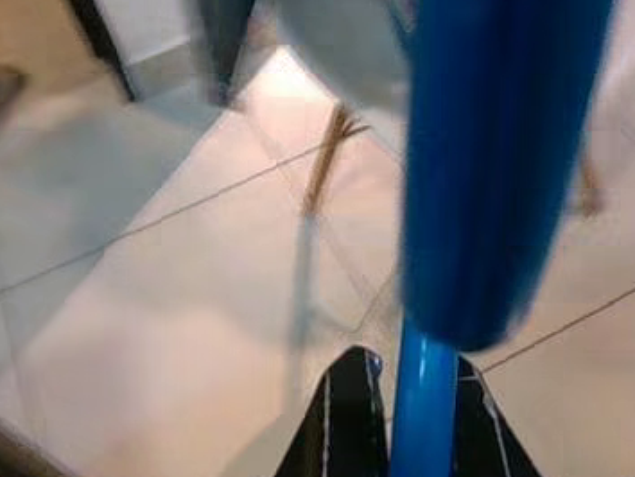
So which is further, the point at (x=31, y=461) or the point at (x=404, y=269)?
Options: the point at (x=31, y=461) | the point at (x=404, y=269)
the point at (x=31, y=461)
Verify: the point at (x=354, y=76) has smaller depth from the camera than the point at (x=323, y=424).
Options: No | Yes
No
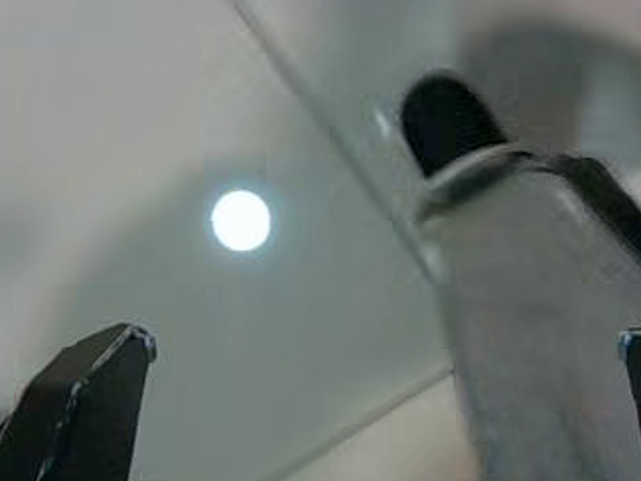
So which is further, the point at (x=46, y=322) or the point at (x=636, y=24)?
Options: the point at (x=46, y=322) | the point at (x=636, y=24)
the point at (x=46, y=322)
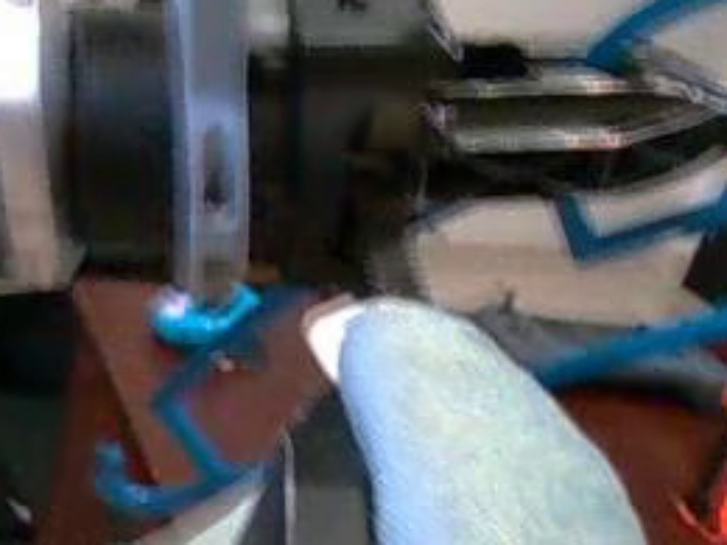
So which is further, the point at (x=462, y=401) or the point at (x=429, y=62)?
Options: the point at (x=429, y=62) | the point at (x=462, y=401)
the point at (x=429, y=62)
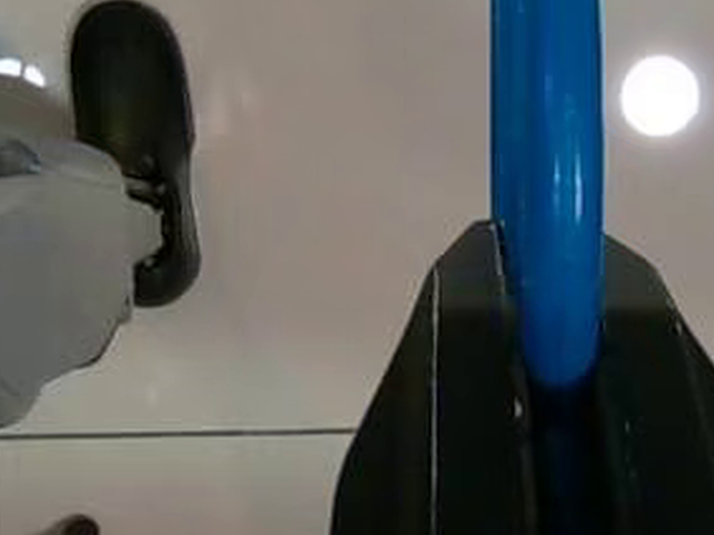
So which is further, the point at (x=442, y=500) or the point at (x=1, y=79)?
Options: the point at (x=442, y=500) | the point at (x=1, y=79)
the point at (x=1, y=79)
